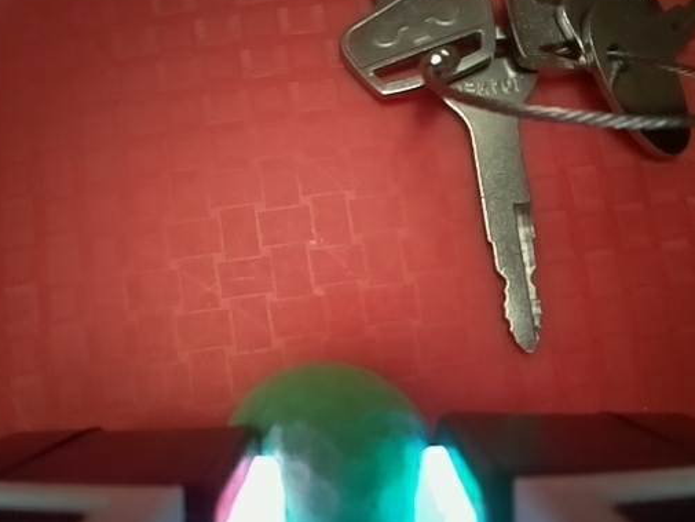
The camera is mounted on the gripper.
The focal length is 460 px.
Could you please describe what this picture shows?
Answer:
The picture shows metal keys on a wire loop lying on a red surface with a woven-looking pattern, with a round green object between the gripper's dark fingers at the bottom edge.
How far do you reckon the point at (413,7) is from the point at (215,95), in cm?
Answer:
4.6 cm
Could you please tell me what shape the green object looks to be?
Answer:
The green object looks round.
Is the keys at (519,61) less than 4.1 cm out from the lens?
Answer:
No
